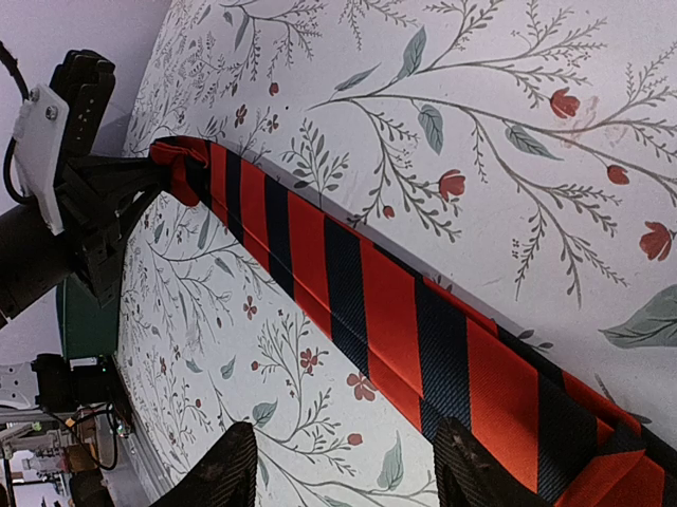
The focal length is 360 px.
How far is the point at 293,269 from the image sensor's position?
17.7 cm

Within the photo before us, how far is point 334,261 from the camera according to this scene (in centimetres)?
15.8

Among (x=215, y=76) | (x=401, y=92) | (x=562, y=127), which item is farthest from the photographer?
(x=215, y=76)

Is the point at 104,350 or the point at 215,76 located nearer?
the point at 215,76

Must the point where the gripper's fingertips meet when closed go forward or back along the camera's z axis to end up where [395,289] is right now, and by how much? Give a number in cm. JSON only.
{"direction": "forward", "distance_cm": 4.3}

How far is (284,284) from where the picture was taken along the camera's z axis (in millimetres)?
183

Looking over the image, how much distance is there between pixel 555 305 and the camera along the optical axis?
10.3cm

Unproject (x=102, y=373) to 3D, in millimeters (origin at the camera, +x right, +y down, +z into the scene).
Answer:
(-370, 190, 455)

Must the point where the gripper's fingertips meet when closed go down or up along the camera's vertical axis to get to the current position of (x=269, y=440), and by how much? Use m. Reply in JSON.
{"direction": "down", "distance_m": 0.064}

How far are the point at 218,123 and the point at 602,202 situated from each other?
26.4 centimetres

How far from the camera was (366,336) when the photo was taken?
5.63 inches

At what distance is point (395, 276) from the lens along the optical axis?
0.138m

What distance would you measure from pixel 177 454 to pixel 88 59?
35.0 cm

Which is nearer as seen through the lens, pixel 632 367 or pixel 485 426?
pixel 632 367

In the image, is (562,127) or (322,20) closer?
(562,127)

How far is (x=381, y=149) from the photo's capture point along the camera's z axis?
0.155 m

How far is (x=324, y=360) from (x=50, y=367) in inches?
18.88

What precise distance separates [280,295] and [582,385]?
15.3 cm

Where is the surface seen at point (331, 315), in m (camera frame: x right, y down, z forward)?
(-0.004, 0.028, 0.158)

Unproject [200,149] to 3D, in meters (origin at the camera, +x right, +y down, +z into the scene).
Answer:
(-0.105, -0.076, 0.250)

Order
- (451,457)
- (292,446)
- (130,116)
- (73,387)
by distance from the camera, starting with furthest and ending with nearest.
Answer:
(130,116) > (73,387) > (292,446) > (451,457)

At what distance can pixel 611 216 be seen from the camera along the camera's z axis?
0.091 meters

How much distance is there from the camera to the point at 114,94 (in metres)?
0.513

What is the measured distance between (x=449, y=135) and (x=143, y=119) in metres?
0.465

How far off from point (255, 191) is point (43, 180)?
12.0cm

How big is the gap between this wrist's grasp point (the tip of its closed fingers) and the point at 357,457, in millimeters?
76

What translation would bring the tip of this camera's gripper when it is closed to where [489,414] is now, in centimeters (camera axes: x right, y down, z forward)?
(4.8, 0.2, 1.2)
